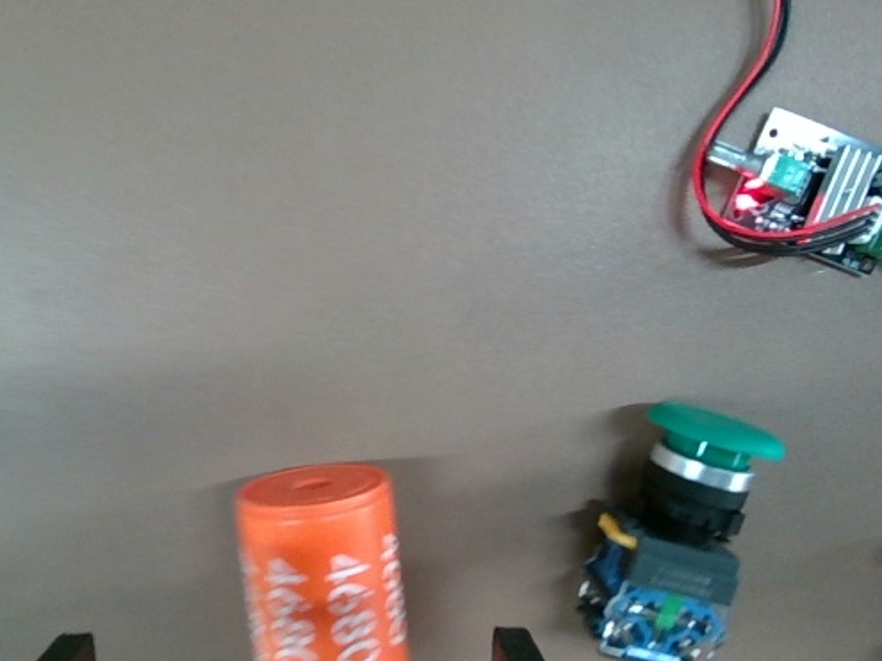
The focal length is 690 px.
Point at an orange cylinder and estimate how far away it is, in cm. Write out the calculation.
Pixel: (318, 522)
Edge pixels: (250, 626), (402, 609)
Apparent size = √((402 − 250)² + (626 − 609)²) = 153 px
Physical size ≈ 4.5 cm
Depth = focal length × physical size ÷ apparent size = 690 × 4.5 ÷ 153 = 20.3 cm
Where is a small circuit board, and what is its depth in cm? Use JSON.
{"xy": [816, 173], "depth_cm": 20.2}
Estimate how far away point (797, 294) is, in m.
0.216
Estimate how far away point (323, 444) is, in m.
0.227
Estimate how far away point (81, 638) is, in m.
0.146
